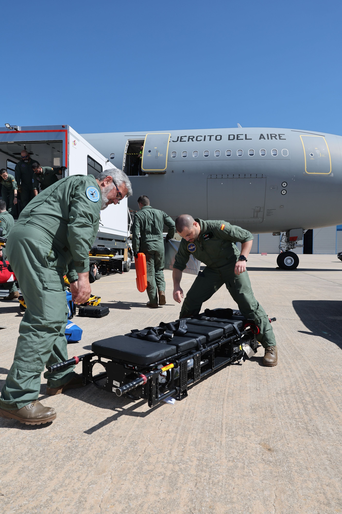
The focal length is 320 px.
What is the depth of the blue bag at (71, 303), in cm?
419.1
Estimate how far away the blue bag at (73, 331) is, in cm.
335.9
